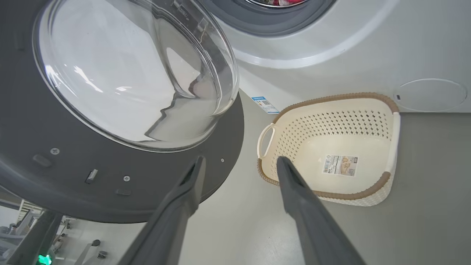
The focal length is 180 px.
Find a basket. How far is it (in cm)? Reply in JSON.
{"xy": [336, 133], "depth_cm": 49.6}
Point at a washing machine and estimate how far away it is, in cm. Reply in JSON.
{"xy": [319, 48], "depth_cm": 36.3}
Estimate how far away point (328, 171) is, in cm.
46.8
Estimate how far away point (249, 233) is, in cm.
54.8
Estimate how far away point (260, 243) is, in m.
0.507
